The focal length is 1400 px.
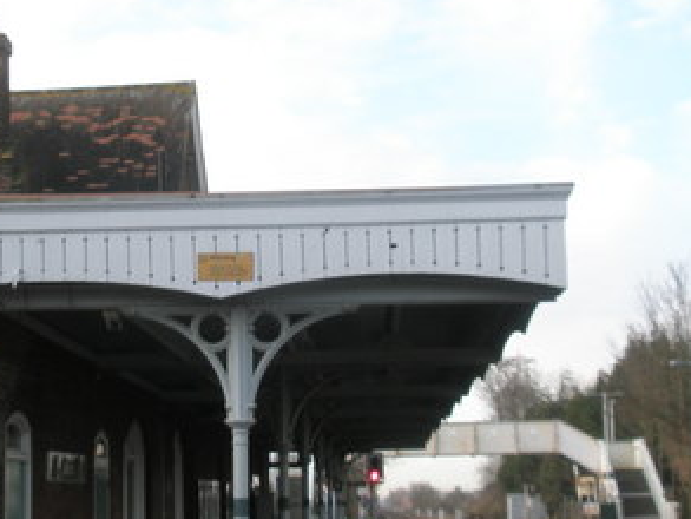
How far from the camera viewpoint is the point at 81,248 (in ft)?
39.6

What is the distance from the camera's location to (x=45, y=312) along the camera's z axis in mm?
13442

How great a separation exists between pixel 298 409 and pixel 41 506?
16.4 feet

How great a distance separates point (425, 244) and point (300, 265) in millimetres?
1087

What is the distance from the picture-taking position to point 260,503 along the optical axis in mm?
34146

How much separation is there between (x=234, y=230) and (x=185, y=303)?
2.76 feet

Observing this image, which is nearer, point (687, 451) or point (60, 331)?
point (60, 331)

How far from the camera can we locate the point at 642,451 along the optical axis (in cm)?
5964

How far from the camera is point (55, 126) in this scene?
22331 mm

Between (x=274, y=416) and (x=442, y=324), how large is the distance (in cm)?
864

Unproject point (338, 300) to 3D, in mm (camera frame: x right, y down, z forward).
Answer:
(-67, 372, 12595)

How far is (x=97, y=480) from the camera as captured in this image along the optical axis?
17961mm

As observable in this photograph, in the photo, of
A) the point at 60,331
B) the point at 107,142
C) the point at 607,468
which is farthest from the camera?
the point at 607,468

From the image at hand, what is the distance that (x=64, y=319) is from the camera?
14.3m

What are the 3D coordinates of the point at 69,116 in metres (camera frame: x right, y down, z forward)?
(-4.56, -2.36, 22.94)

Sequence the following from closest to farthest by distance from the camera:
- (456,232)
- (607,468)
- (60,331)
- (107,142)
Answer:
1. (456,232)
2. (60,331)
3. (107,142)
4. (607,468)

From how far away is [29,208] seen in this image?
1203 centimetres

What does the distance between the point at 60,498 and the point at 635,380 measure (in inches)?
2083

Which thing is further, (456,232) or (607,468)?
(607,468)

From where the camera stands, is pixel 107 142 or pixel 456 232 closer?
pixel 456 232

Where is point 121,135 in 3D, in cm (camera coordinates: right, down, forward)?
(-362, -200, 2246)

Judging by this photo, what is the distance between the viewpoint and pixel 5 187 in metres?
15.6

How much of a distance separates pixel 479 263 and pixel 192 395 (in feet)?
35.7
